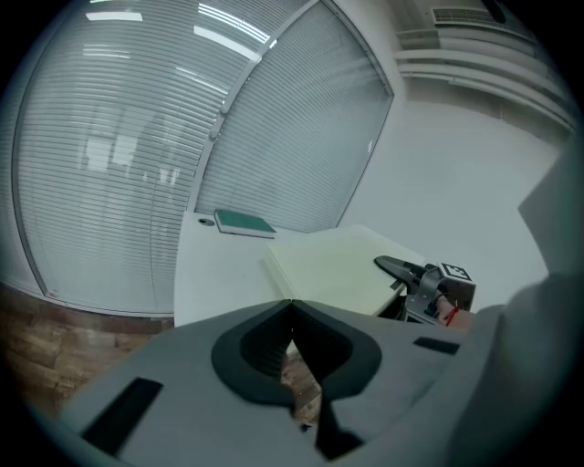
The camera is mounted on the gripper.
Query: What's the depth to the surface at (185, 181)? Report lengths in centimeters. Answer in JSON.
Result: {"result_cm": 46.6}
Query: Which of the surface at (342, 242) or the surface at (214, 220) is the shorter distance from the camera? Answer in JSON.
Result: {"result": "surface at (342, 242)"}
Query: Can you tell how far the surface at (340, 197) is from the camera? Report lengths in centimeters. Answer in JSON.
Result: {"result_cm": 107.2}
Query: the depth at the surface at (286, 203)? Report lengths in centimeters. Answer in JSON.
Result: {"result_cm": 81.7}
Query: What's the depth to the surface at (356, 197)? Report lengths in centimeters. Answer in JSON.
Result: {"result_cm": 112.7}
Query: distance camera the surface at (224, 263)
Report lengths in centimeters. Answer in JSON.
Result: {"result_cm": 33.7}
